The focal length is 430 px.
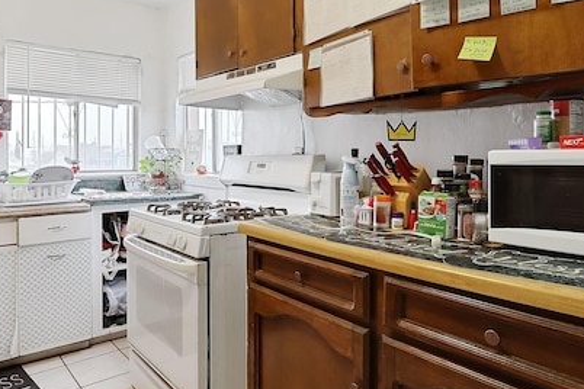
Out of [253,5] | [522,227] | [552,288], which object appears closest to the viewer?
[552,288]

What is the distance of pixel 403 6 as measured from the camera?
1.32 metres

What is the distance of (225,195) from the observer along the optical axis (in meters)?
2.59

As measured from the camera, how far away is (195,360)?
170cm

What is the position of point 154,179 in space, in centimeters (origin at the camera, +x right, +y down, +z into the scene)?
(-102, -12, 315)

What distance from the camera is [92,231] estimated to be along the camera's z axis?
2614mm

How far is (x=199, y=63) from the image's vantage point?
7.83ft

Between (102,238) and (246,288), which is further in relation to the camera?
(102,238)

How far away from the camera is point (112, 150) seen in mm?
3418

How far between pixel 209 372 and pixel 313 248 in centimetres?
78

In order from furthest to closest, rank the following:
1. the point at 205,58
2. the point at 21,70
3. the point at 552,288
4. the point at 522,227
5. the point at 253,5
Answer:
the point at 21,70 > the point at 205,58 > the point at 253,5 > the point at 522,227 > the point at 552,288

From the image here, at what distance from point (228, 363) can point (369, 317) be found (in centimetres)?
83

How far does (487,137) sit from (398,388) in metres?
0.88

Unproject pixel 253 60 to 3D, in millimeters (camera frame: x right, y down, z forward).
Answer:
(-186, -649, 1994)

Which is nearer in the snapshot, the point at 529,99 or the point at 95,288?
the point at 529,99

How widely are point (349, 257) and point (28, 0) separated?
9.80 feet

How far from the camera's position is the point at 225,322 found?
1.73 metres

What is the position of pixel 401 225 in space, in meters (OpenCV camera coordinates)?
(0.36, 0.10, 1.45)

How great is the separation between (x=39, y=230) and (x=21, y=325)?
53 cm

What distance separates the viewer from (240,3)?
2.05 metres

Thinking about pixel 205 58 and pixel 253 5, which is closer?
pixel 253 5

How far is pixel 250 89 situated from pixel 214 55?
605mm

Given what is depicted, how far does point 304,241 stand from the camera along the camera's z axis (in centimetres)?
131
